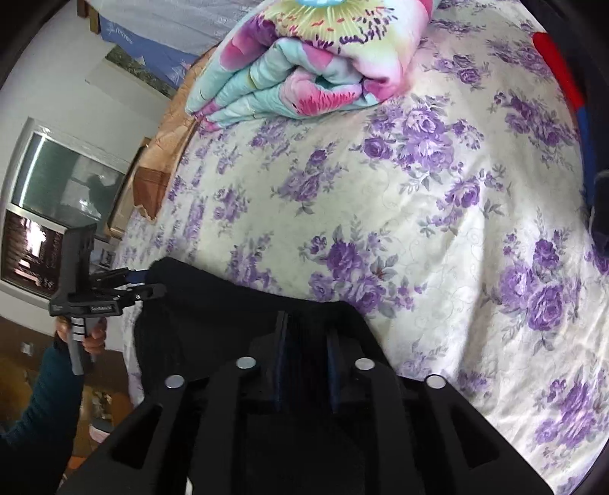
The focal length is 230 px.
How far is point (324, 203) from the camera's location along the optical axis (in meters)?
0.141

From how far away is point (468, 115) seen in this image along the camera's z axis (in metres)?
0.099

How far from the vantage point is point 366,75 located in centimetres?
11.3

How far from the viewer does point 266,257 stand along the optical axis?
16.2 centimetres

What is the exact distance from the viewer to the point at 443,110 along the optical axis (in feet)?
0.359

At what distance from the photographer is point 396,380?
0.066 metres

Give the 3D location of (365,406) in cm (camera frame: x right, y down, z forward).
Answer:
(1.9, 4.7, 6.3)

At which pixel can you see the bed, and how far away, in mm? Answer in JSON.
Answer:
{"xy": [437, 213], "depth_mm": 104}

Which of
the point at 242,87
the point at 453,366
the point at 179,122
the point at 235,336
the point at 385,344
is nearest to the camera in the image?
the point at 453,366

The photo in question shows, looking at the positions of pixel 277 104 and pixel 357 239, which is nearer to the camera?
pixel 357 239

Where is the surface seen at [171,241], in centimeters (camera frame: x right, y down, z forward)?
(-20.7, -2.6, 31.6)

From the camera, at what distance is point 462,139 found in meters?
0.101

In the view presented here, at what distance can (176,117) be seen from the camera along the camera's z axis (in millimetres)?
427

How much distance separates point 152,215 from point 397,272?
544 mm

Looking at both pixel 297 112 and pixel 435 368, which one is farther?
pixel 297 112

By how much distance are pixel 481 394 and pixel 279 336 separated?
0.323 feet

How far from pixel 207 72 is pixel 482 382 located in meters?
0.435

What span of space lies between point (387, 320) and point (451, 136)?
11.2cm
